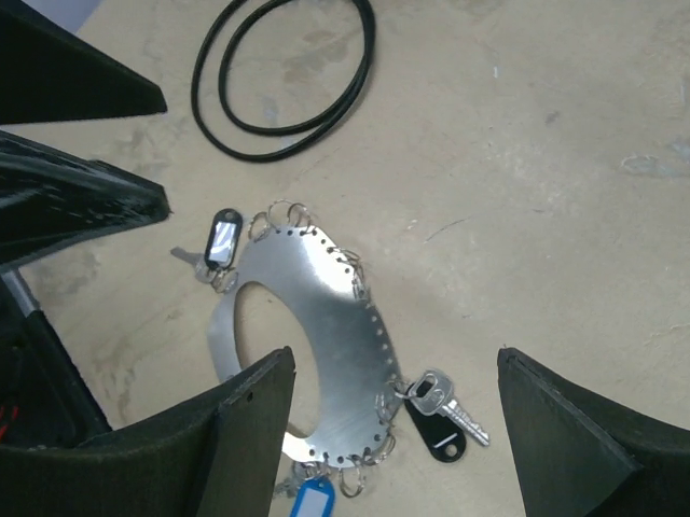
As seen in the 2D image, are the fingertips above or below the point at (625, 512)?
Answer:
above
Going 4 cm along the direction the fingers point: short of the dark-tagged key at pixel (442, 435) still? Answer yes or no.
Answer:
no
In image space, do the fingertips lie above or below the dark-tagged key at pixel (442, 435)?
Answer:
above
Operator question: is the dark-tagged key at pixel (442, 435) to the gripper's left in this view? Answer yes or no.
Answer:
no
